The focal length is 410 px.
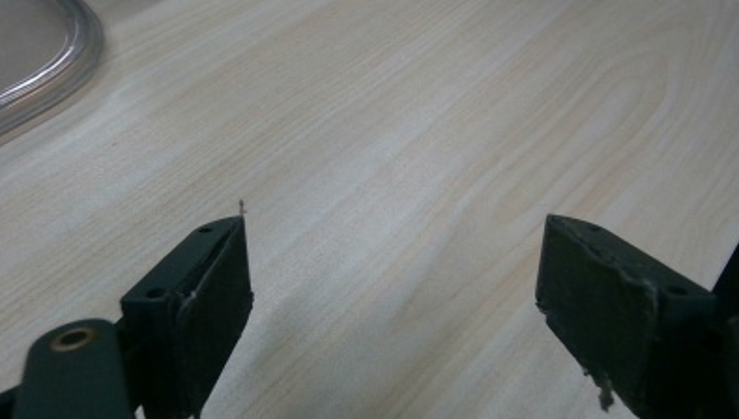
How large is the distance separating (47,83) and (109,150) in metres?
0.042

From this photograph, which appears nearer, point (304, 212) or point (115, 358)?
point (115, 358)

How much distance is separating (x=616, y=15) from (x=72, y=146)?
25.2 cm

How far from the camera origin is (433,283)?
0.130 metres

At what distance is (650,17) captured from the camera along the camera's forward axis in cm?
20.5

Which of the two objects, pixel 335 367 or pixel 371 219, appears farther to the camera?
pixel 371 219

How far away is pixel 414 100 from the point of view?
16.7 cm

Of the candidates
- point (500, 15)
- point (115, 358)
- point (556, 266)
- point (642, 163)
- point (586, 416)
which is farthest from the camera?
point (500, 15)

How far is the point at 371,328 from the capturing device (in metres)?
0.122

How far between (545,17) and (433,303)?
15.8 cm

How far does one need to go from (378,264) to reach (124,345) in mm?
81

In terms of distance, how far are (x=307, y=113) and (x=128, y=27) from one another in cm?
9.5

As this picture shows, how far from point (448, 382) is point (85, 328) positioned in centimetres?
9.2

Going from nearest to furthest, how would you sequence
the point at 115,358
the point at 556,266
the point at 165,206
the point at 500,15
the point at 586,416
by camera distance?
the point at 115,358 → the point at 556,266 → the point at 586,416 → the point at 165,206 → the point at 500,15

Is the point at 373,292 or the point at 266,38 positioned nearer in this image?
the point at 373,292

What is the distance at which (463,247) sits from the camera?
0.450ft

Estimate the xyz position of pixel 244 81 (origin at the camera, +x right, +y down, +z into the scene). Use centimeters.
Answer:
(-5.2, -5.3, 16.6)

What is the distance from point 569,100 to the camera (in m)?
0.174

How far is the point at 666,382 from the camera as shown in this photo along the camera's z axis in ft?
0.206

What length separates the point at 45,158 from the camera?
0.467 feet

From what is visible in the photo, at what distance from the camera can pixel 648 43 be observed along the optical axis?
0.195m

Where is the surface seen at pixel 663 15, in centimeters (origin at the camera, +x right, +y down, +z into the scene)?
(14.9, -9.8, 20.6)

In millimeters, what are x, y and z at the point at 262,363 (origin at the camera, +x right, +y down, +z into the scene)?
(-31, 44, 115)
